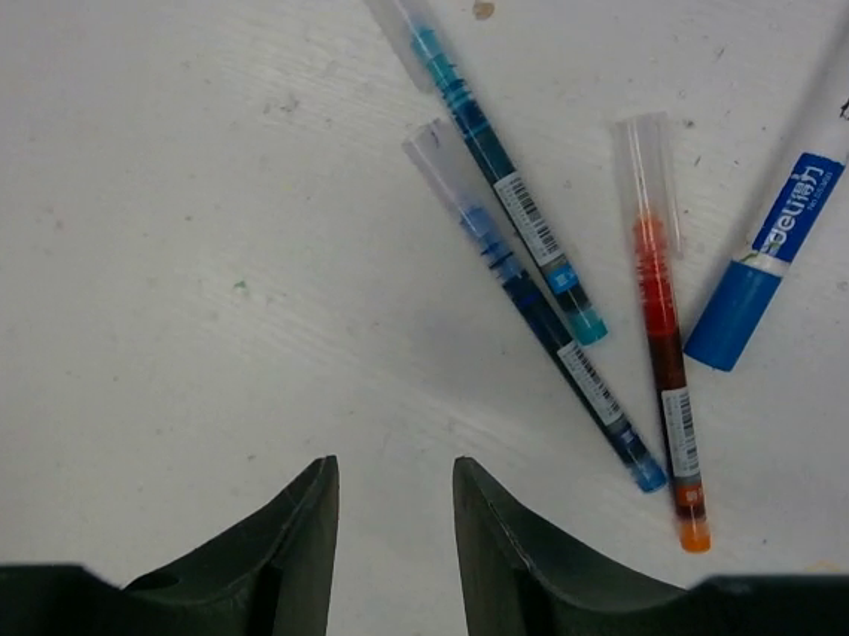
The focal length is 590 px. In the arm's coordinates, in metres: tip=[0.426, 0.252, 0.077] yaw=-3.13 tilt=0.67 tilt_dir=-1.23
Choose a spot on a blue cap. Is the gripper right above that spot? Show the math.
Blue cap: at (739, 301)
Spot straight below the gripper: (444, 368)
Gap right in the image: about 0.093 m
Gap up in the image: about 0.029 m
Image right, in the arm's axes = (cos(yaw), sin(yaw)) = (cos(-3.13), sin(-3.13)) = (-1.000, -0.012)
Image up, in the arm's axes = (-sin(yaw), cos(yaw)) = (0.012, -1.000)
Move = gap right * image right + gap up * image up = 0.093 * (-1.000, -0.012) + 0.029 * (0.012, -1.000) = (-0.093, -0.030) m
New position = tip + move = (0.426, 0.252) + (-0.093, -0.030) = (0.333, 0.222) m
Distance to move = sqrt((-0.093)^2 + (-0.030)^2) = 0.098 m
Lined up (within 0.02 m)? 0.098 >= 0.02, so no
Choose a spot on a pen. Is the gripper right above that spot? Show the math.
Pen: at (435, 148)
Spot straight below the gripper: (444, 368)
Gap right in the image: about -0.004 m
Gap up in the image: about 0.076 m
Image right, in the arm's axes = (cos(yaw), sin(yaw)) = (cos(-3.13), sin(-3.13)) = (-1.000, -0.012)
Image up, in the arm's axes = (-sin(yaw), cos(yaw)) = (0.012, -1.000)
Move = gap right * image right + gap up * image up = -0.004 * (-1.000, -0.012) + 0.076 * (0.012, -1.000) = (0.005, -0.076) m
New position = tip + move = (0.426, 0.252) + (0.005, -0.076) = (0.431, 0.176) m
Distance to move = sqrt(0.005^2 + (-0.076)^2) = 0.076 m
Lined up (within 0.02 m)? 0.076 >= 0.02, so no
